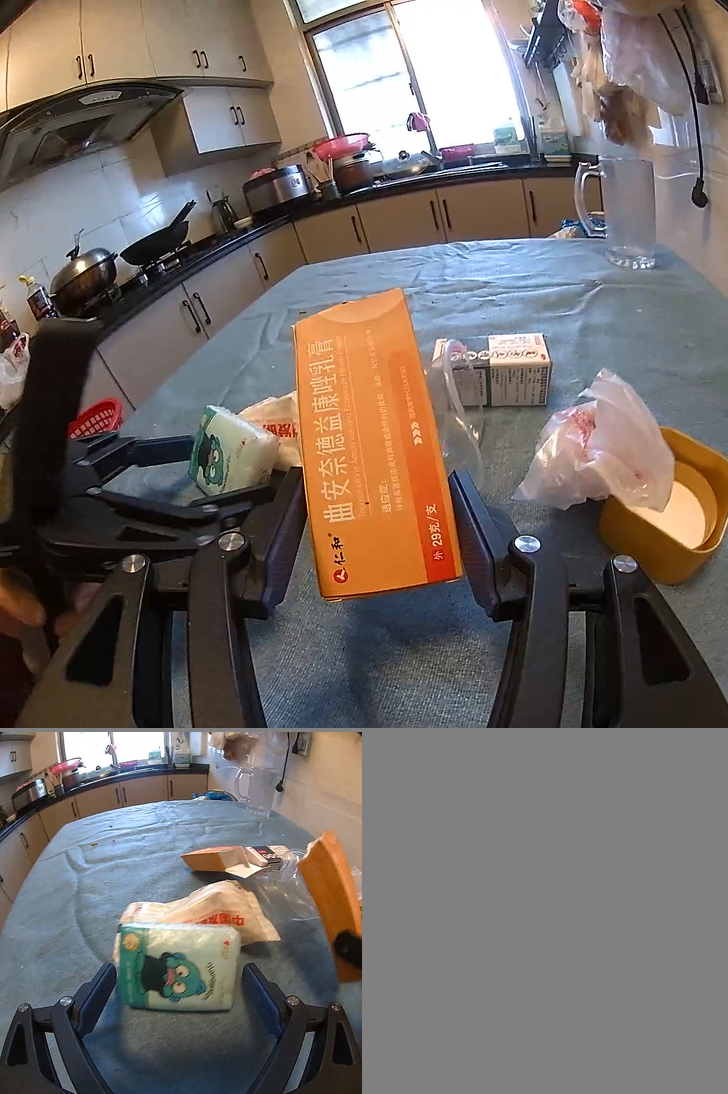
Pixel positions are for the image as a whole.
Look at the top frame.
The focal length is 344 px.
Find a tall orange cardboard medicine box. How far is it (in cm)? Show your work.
Location: (377, 448)
Edge pixels: (302, 456), (438, 431)
Size in the image = sqrt((438 - 302)**2 + (456 - 431)**2) = 138 px
Physical size ~ 4.5 cm
Distance = focal length * physical size / size in the image = 344 * 4.5 / 138 = 11.2 cm
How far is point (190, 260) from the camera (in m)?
1.10
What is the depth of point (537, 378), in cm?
19.8
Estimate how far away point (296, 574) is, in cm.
15.4
